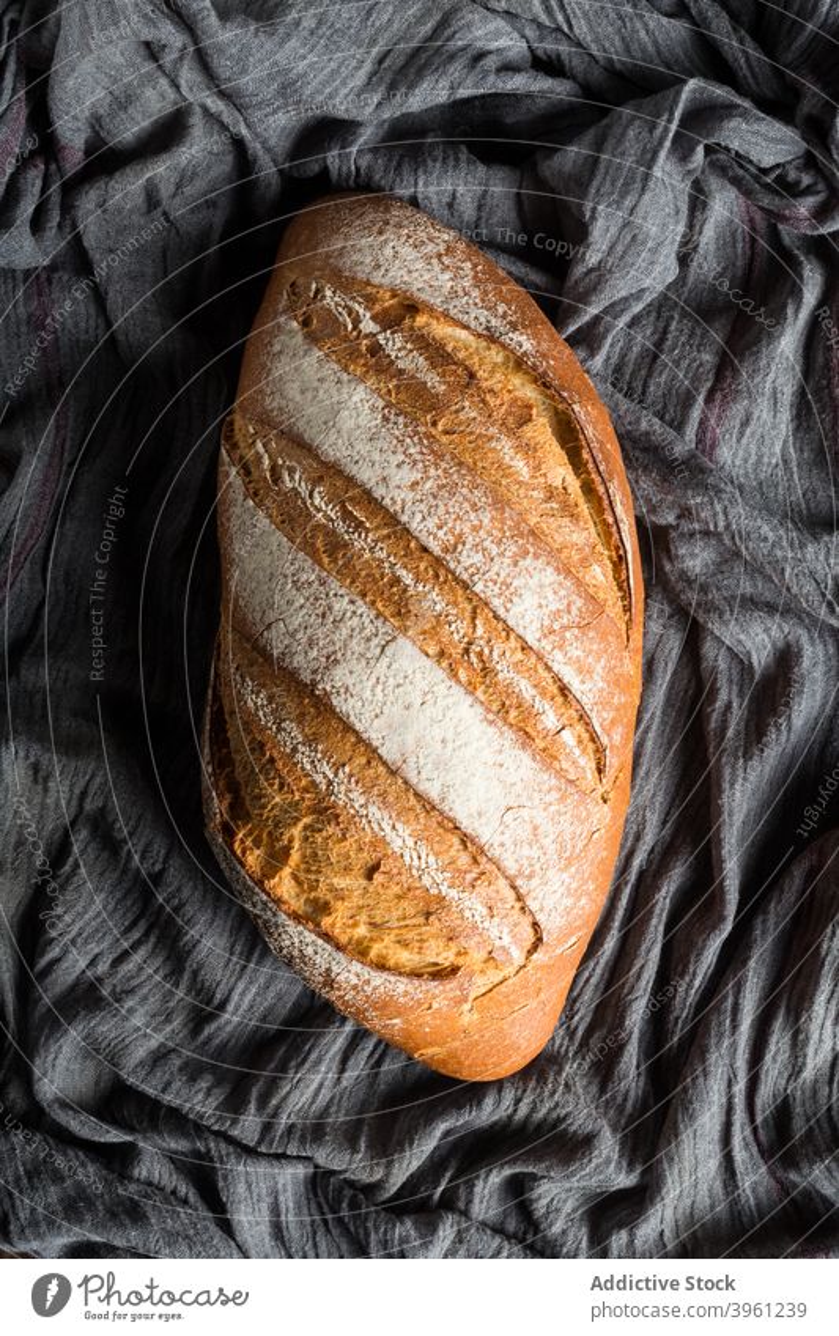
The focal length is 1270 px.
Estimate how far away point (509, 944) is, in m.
0.395
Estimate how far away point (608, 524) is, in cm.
40.4
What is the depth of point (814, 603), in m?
0.446
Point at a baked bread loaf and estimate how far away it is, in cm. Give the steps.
Position in the image: (419, 636)
Edge pixels: (394, 202), (444, 1070)
Size in pixels = √((444 - 394)² + (1070 - 202)²) = 869 px
Physical size ≈ 27.0 cm
Depth = focal length × physical size / size in pixels = 1270 × 27.0 / 869 = 39.5 cm
